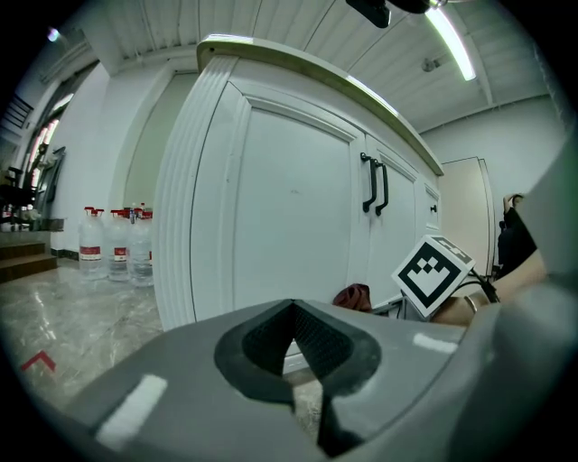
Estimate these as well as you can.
Q: What's the depth to the spot at (x=358, y=274), in inches?
A: It's 9.2 in away.
Q: Distance of the spot at (x=248, y=315) from the lens, in inches?
A: Looks like 3.1 in.
Q: Straight-line distance, the spot at (x=248, y=315) to the spot at (x=265, y=316), in inches?
A: Around 0.4 in, point to point.
Q: Which is at a greater distance from the camera, the spot at (x=354, y=326) or the spot at (x=349, y=266)?
A: The spot at (x=349, y=266), by depth.
Q: depth from camera for the spot at (x=202, y=124)
(Unit: inches)
A: Depth: 5.2 in.
Q: how far away is the spot at (x=265, y=316) from the camera in this shot
(Unit: inches)
A: Roughly 3.1 in from the viewpoint.
Q: If you stretched a string from the spot at (x=349, y=266) straight to the spot at (x=358, y=274), how long would it be, in inches?
A: About 1.2 in apart.
